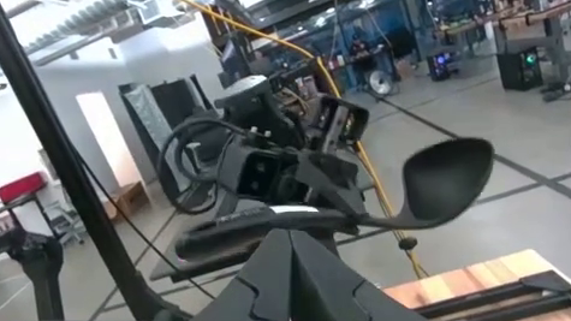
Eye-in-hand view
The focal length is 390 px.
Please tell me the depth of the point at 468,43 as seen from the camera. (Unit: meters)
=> 6.329 m.
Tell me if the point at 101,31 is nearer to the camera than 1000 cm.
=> Yes.
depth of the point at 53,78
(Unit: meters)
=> 5.223 m.
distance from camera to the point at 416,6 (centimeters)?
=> 628.0 cm.
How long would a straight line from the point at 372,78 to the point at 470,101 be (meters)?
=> 1.718 m.
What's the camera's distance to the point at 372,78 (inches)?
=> 258.0 in.
